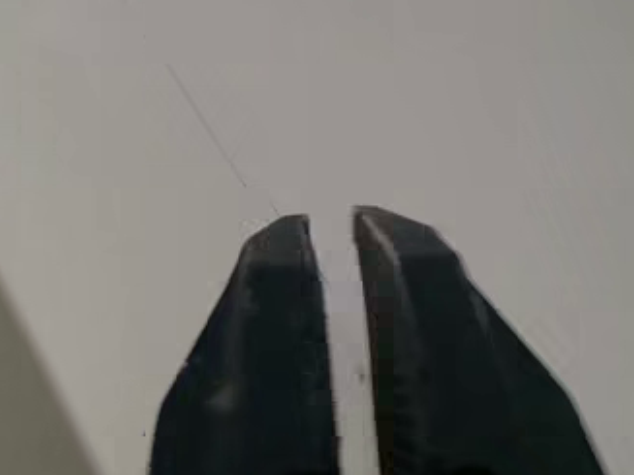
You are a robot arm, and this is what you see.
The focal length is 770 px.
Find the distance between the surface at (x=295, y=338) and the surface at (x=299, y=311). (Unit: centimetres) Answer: Around 0.4 centimetres.
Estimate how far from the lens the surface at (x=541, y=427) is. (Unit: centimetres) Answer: Around 6.7 centimetres.
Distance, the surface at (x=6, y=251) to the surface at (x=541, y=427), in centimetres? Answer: Around 19.9 centimetres.
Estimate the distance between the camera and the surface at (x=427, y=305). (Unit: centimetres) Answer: Around 7.5 centimetres.
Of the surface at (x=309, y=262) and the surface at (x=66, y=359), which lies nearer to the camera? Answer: The surface at (x=309, y=262).
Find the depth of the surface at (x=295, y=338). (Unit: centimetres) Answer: Around 7.2 centimetres.
